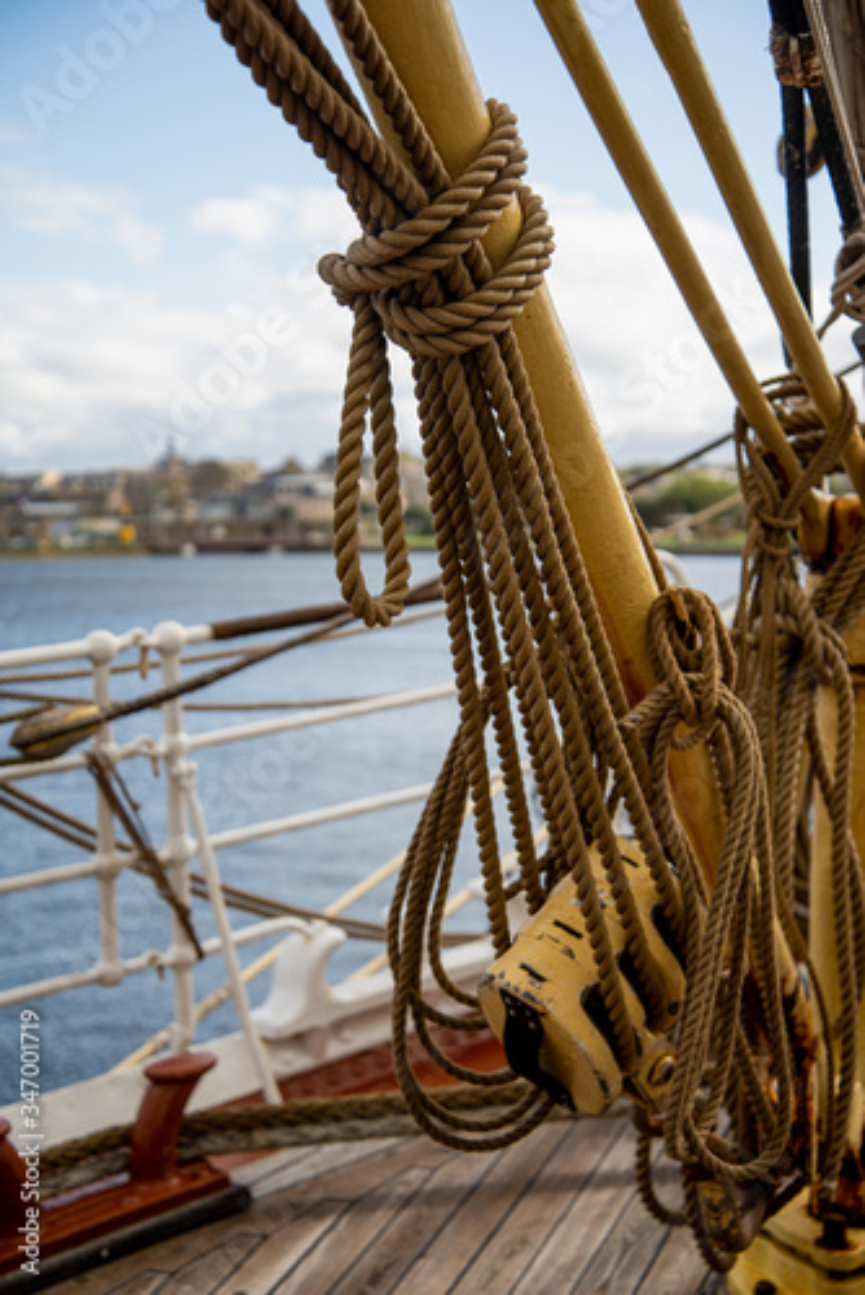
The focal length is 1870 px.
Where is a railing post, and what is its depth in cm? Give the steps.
Location: (179, 840)
Opposite edges: (169, 622), (185, 1047)
Apparent span = sqrt((185 - 169)^2 + (1047 - 622)^2) = 425 px
Real span ≈ 90.0 cm
Distance from the camera = focal length * real span / apparent span = 1870 * 90.0 / 425 = 396.0 cm
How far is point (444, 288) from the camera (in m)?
2.387
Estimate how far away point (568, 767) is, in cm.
256.9
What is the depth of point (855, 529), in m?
3.170
